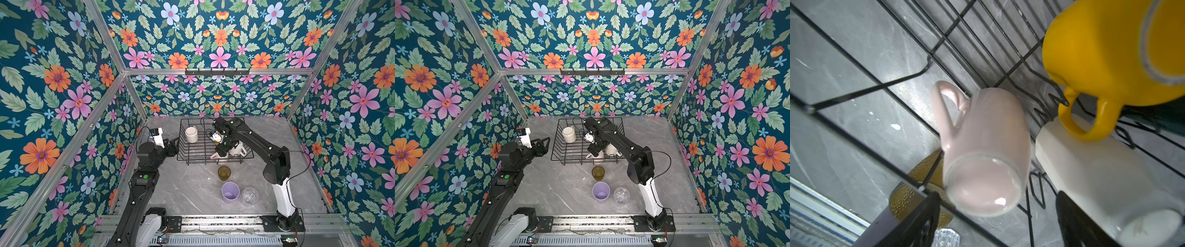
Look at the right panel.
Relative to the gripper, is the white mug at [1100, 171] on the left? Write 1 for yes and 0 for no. 0
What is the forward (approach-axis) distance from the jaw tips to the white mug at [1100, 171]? Still 1.8 cm.
